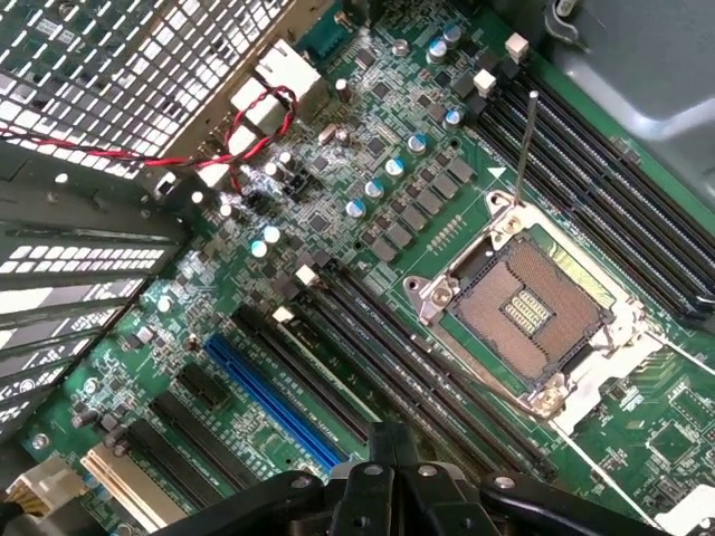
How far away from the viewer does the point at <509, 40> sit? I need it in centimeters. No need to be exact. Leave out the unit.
19
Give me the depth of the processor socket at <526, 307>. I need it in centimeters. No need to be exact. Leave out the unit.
21
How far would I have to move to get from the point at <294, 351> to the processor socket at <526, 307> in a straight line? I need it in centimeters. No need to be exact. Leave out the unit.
11
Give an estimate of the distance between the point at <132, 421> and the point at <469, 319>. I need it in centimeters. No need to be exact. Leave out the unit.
18
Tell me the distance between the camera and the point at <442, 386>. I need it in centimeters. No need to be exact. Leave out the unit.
21
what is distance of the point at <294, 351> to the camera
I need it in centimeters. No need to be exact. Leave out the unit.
21
